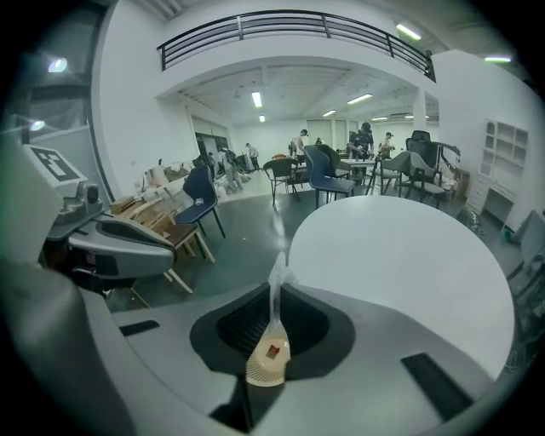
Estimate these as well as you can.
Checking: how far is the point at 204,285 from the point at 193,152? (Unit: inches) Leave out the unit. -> 129.0
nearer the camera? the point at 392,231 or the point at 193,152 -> point at 392,231
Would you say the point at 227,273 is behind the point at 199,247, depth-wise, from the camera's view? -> no
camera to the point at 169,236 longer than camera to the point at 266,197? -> no
